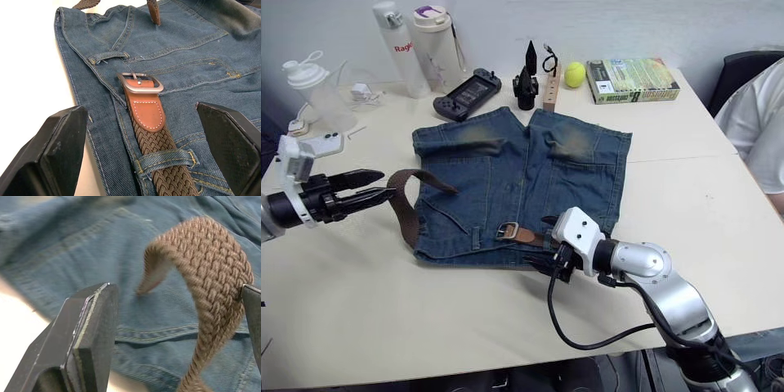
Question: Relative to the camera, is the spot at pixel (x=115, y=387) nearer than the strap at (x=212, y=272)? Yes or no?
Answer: No

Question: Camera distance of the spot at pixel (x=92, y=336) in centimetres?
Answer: Approx. 6.4 centimeters

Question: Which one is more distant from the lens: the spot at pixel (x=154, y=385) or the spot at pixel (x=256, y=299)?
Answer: The spot at pixel (x=154, y=385)

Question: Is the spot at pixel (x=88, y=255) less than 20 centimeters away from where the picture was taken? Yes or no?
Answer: No

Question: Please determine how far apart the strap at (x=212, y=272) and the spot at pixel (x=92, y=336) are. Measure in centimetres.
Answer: Approx. 5.3 centimeters

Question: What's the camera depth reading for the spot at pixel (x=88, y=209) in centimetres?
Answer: Approx. 29.8 centimeters

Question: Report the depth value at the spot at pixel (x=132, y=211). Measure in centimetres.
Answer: Approx. 30.5 centimeters

